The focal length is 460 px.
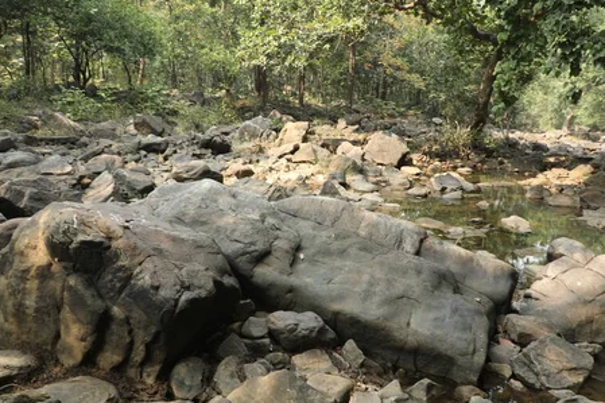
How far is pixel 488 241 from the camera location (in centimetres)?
744

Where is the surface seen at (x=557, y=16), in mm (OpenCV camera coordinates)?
(2711, -1964, 4719)

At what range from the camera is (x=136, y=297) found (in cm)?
326

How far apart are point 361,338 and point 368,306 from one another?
11.3 inches

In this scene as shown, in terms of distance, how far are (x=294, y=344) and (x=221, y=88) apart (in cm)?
2542

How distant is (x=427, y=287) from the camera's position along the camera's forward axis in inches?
171

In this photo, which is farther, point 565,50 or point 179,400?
point 565,50

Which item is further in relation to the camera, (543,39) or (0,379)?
(543,39)

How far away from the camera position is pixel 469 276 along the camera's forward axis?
15.8 feet

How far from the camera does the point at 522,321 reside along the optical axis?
4464 millimetres

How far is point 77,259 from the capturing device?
3323mm

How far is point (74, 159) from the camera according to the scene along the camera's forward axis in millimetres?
11300

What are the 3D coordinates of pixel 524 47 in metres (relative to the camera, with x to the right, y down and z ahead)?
(2.66, -1.84, 5.33)

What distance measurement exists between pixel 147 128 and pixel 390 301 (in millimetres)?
14630

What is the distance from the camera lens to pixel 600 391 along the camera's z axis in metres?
3.68

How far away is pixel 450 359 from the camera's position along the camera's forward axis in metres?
3.80

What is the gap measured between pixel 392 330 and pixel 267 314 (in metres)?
1.15

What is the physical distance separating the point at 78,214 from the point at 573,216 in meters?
9.29

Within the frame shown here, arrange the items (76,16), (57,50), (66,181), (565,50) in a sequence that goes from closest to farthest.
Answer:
1. (565,50)
2. (66,181)
3. (76,16)
4. (57,50)

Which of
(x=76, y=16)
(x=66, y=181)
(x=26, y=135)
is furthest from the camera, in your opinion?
(x=76, y=16)

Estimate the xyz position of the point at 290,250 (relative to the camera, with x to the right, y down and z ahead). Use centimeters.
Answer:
(-12, 49, 467)

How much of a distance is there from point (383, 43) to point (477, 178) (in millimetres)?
18907

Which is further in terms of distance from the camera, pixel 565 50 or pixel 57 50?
pixel 57 50
